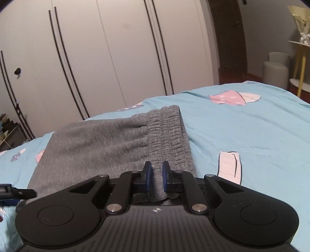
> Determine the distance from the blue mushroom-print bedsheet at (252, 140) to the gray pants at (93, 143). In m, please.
Approx. 0.289 meters.
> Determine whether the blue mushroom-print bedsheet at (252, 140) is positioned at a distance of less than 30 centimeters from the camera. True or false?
True.
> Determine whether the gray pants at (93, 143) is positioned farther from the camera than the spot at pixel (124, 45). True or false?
False.
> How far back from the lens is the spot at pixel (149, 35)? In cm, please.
Approx. 96.3 centimeters.
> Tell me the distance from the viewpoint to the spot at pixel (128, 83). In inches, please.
Approx. 45.5 inches.
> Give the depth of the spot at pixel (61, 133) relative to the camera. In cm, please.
Approx. 28.6 centimeters.
